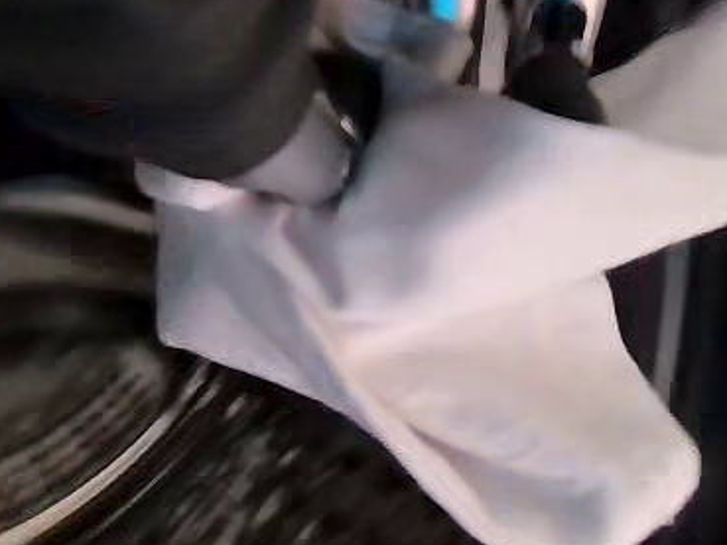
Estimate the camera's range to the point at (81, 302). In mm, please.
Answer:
143
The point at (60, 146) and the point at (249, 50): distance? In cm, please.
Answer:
7.7
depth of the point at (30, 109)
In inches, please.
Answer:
2.5
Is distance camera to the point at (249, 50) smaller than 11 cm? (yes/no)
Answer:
Yes
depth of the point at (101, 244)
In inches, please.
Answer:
5.3
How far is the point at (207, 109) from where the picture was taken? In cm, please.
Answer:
6.6
